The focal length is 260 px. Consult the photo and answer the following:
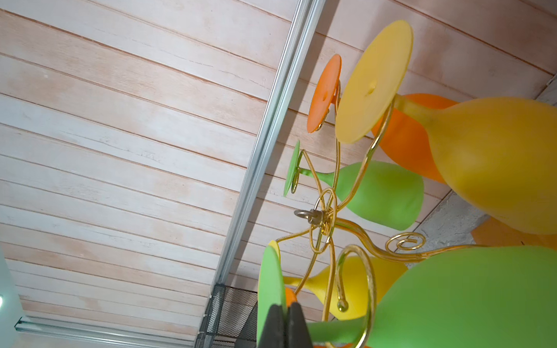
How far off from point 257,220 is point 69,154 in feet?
1.297

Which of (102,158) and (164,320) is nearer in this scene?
(102,158)

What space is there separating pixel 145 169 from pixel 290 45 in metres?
0.379

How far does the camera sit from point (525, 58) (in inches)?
14.59

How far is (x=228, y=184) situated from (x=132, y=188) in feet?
0.687

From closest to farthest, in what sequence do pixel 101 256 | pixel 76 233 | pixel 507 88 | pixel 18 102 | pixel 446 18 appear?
pixel 446 18 < pixel 507 88 < pixel 18 102 < pixel 76 233 < pixel 101 256

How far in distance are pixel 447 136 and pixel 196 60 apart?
0.357m

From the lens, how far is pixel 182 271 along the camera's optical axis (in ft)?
2.413

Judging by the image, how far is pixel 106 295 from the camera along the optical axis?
0.807 m

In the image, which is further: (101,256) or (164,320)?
(164,320)

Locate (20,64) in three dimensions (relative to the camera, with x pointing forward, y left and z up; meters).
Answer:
(0.415, 0.407, 0.163)

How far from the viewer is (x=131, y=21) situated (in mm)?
369

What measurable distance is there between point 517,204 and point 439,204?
0.384 metres

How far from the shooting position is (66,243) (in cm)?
67.9

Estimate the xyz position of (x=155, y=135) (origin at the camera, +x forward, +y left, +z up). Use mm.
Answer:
(485, 228, 67)

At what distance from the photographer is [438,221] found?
1.661ft

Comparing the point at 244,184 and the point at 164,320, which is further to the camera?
the point at 164,320

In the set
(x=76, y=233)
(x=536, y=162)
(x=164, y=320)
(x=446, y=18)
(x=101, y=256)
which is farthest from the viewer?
(x=164, y=320)

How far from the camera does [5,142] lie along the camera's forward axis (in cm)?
50.8

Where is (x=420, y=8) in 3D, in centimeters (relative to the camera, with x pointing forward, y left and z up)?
(34.4, -19.3, 21.1)

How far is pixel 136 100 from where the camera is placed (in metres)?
0.445

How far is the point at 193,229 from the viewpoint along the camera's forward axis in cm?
63.5

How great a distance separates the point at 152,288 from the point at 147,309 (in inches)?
4.55
